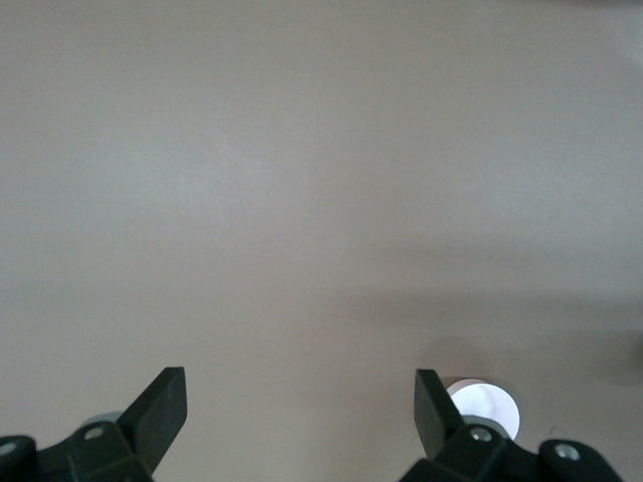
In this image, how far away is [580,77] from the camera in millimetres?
576

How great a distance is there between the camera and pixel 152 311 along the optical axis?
605mm

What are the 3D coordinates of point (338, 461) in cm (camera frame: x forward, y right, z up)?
(62.6, 2.2, -35.0)

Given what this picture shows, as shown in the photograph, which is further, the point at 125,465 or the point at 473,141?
the point at 473,141

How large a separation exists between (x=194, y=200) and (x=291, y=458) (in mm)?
439

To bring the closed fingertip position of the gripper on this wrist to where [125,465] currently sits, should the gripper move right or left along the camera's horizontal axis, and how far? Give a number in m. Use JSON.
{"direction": "left", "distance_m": 0.035}

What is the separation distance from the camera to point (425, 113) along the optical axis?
0.581 meters

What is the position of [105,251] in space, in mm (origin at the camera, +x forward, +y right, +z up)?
(597, -337, -10)

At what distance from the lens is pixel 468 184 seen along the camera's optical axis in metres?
0.589

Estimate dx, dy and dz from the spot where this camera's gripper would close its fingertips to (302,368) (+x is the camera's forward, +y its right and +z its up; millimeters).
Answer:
(449, -24, -131)

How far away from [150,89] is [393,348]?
541mm

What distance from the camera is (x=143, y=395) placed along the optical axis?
5.07 inches

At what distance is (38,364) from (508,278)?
75.2 cm

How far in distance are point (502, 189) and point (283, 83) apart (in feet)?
1.201

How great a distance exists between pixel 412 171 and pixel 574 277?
0.995 ft

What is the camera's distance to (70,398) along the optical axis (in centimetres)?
61.7

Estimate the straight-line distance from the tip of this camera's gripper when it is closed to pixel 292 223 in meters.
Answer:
0.442

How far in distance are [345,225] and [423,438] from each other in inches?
18.43

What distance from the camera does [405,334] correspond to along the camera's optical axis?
0.608 m

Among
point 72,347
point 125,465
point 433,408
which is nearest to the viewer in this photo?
point 125,465

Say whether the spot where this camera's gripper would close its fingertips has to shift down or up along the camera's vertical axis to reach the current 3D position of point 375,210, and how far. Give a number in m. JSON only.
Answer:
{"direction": "up", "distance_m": 0.115}

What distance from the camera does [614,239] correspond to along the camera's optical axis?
59.6 centimetres

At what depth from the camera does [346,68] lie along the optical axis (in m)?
0.575

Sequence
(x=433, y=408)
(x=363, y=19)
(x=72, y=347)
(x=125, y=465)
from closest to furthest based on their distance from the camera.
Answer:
(x=125, y=465)
(x=433, y=408)
(x=363, y=19)
(x=72, y=347)

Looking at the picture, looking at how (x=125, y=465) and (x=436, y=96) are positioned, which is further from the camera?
(x=436, y=96)

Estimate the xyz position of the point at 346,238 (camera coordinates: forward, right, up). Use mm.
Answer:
(596, 33, 10)

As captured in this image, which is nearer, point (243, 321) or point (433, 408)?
point (433, 408)
